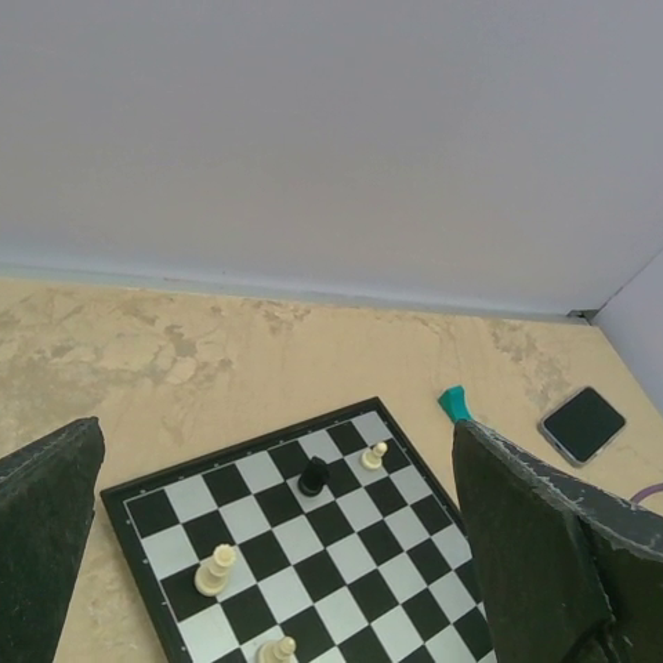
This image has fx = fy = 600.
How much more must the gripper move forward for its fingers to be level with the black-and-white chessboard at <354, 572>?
10.9 cm
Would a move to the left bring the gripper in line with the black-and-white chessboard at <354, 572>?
no
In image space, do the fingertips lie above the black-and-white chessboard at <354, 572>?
yes
